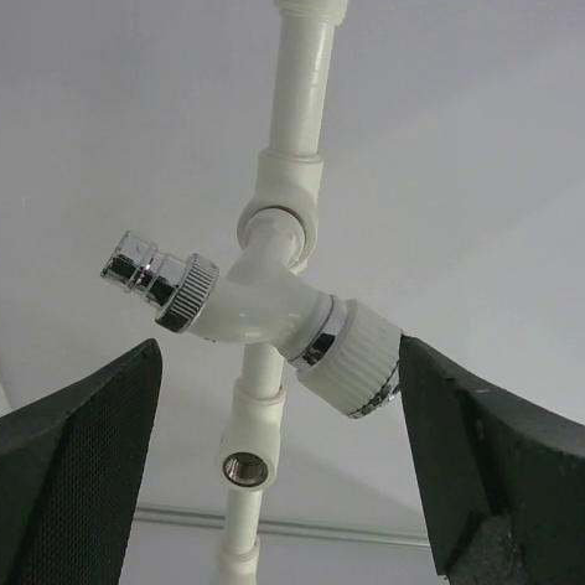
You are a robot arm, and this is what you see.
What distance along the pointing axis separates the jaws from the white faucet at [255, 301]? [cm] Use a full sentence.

Measured along the approach axis, the fingertips are short of the white faucet at [255, 301] by 1.4 centimetres.

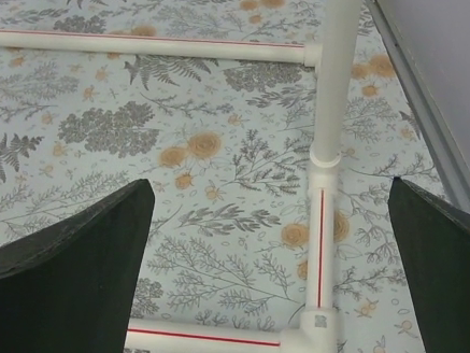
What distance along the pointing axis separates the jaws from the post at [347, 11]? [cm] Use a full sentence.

Measured along the approach axis, the fingertips are short of the post at [347, 11] by 17.2 centimetres.

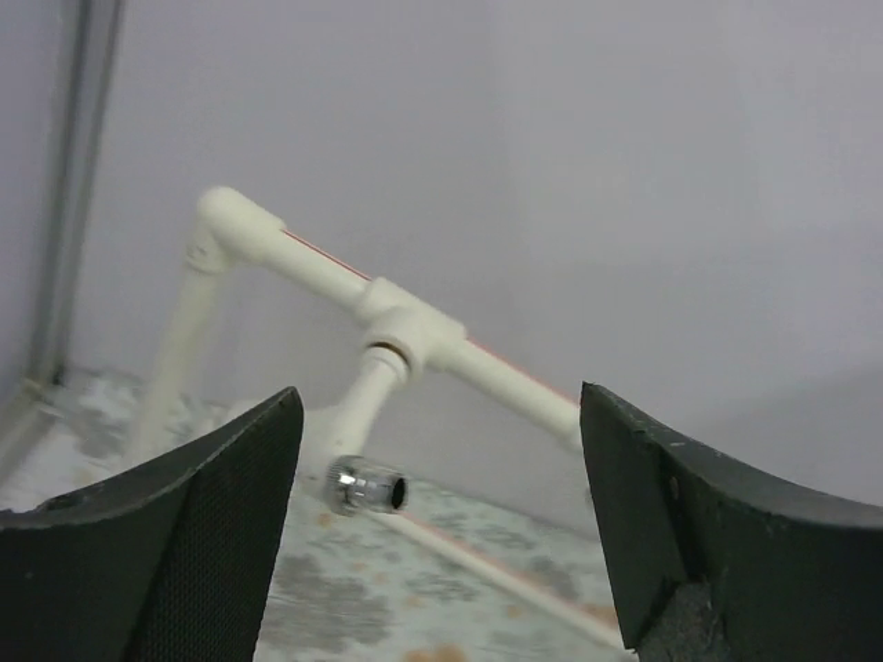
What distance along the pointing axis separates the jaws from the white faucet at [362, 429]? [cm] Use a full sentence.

Measured along the approach axis, the fingertips are short of the white faucet at [362, 429] by 4.5 centimetres.

